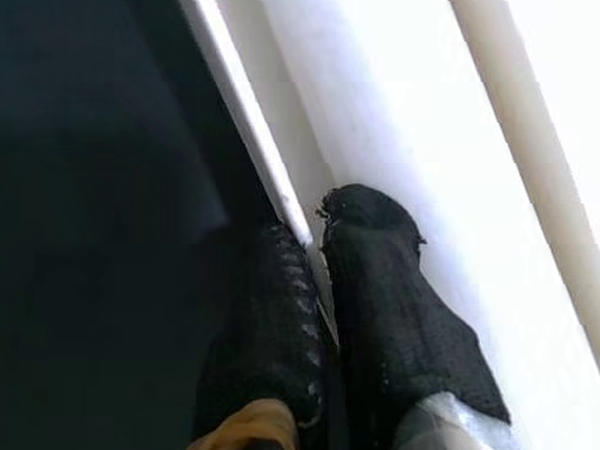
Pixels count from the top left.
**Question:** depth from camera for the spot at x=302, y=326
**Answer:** approx. 6.5 cm

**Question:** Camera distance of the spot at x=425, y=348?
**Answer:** approx. 6.2 cm

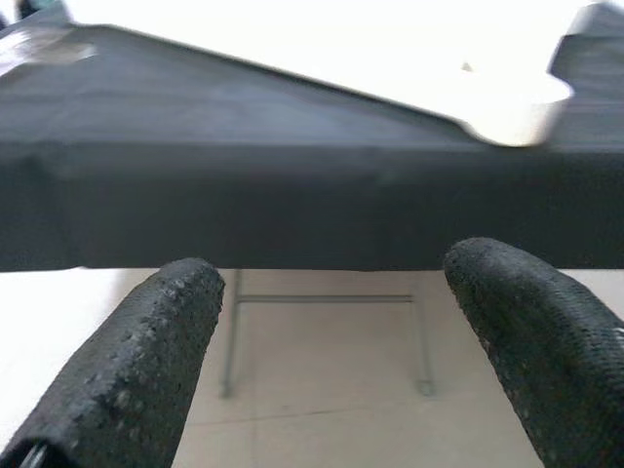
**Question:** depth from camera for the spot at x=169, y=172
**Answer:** approx. 30.7 cm

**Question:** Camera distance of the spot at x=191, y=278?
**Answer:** approx. 8.7 cm

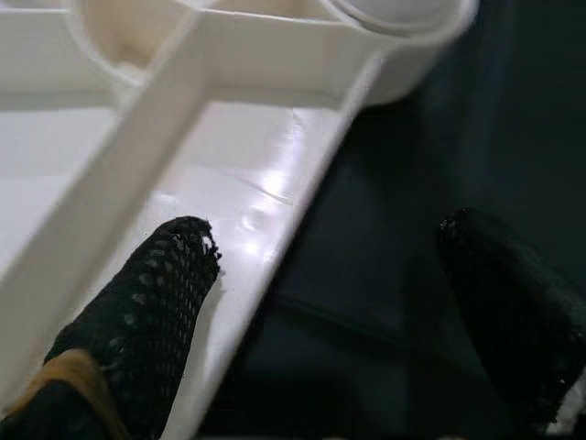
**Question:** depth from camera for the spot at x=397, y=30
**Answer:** approx. 12.2 cm

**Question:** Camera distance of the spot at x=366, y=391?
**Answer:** approx. 10.1 cm

